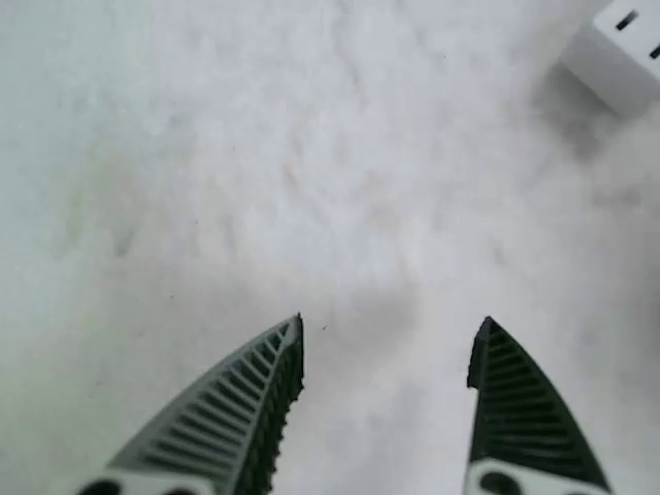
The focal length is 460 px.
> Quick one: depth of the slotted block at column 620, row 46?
The depth is 13.4 cm.
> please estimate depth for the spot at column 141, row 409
The spot at column 141, row 409 sits about 17.2 cm away.
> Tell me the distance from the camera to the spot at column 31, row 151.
Roughly 19.5 cm from the viewpoint.
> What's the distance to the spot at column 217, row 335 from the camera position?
Roughly 16.9 cm from the viewpoint.
